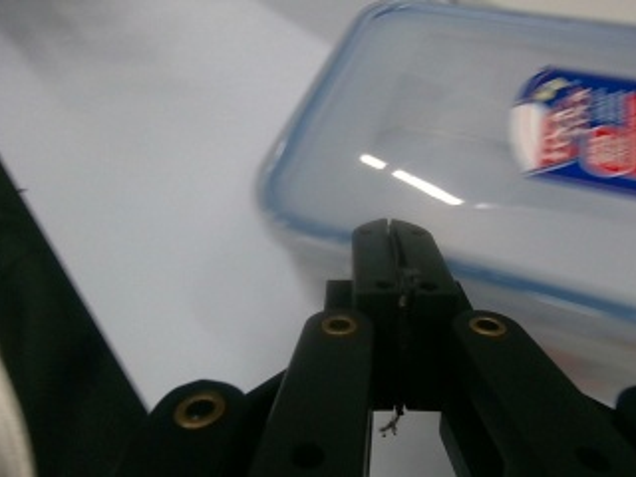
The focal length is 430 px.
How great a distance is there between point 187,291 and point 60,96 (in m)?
0.171

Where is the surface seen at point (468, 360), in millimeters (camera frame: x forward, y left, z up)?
(63, -23, -18)

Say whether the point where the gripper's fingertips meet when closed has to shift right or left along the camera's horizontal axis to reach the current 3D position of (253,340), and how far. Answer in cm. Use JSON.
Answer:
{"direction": "left", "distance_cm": 4.1}

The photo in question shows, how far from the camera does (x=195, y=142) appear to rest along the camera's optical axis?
23.6cm

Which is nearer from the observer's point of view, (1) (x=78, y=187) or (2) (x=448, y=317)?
(2) (x=448, y=317)

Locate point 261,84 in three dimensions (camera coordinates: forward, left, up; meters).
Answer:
(0.259, 0.033, 0.091)

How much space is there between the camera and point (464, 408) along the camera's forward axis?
6.7 cm

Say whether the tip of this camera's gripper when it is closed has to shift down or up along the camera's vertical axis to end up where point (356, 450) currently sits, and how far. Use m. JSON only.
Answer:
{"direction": "down", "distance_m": 0.017}

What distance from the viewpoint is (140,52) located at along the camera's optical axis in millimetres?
290

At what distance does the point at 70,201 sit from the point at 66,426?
10.5 cm

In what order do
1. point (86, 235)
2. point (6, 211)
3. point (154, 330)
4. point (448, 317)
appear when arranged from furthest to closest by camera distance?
1. point (6, 211)
2. point (86, 235)
3. point (154, 330)
4. point (448, 317)

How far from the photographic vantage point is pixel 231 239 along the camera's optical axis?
0.198 metres

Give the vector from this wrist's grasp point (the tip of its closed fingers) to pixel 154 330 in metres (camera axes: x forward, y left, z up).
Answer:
(0.066, 0.081, -0.031)

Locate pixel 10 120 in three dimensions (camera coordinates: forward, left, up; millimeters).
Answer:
(262, 179, 69)

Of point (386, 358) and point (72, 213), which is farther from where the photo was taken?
point (72, 213)

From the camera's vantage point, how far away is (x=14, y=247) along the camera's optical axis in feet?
0.869

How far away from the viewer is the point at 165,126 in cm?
24.6

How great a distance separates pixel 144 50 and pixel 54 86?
59 millimetres

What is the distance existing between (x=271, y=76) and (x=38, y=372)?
0.199 meters

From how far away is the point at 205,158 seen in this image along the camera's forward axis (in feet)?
0.750

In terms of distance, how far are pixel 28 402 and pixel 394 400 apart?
7.84 inches

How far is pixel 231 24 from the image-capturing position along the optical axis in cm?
29.8

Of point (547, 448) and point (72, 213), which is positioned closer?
point (547, 448)

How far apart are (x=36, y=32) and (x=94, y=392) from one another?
259mm

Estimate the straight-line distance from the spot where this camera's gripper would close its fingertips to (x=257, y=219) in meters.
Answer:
0.103

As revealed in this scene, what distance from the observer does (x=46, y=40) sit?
30.8cm

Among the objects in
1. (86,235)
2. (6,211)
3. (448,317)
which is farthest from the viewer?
(6,211)
